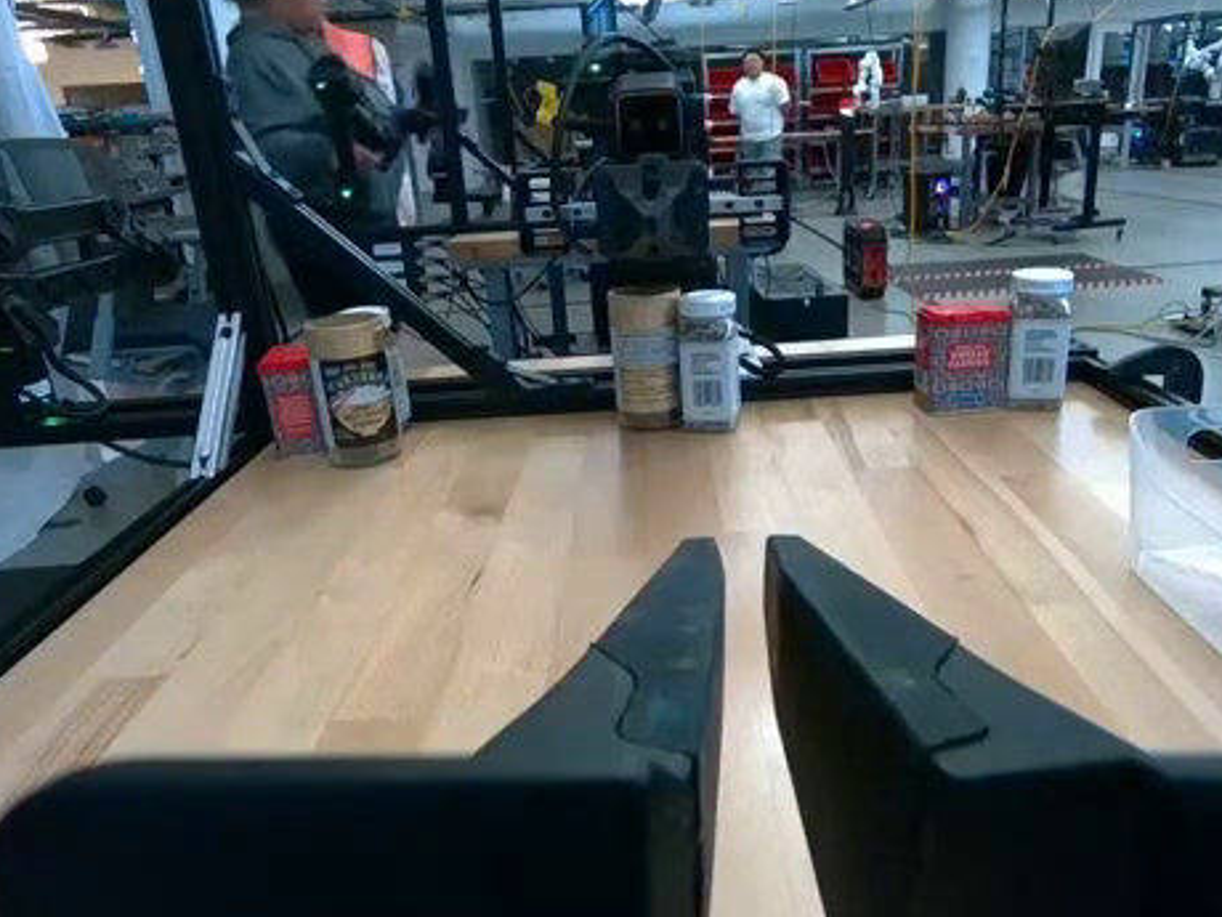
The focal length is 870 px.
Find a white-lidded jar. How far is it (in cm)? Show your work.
Pixel: (1042, 320)
Opposite edges: (1037, 408), (1043, 270)
Apparent size = sqrt((1043 - 1037)^2 + (408 - 270)^2) = 138 px
True size: about 10.8 cm
Depth = focal length * true size / apparent size = 870 * 10.8 / 138 = 68.1 cm
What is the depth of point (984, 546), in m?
0.486
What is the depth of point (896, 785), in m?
0.064
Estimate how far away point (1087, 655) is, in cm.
38.9
